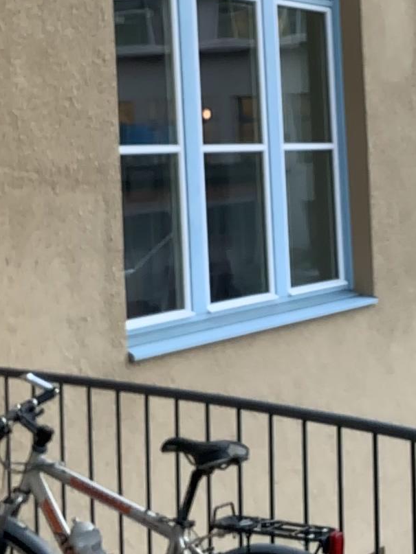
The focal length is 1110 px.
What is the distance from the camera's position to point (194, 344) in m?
4.97

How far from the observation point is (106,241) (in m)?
4.40

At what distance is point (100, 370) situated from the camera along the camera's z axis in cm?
436

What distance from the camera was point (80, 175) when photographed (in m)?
4.30

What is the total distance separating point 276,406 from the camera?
9.19 feet
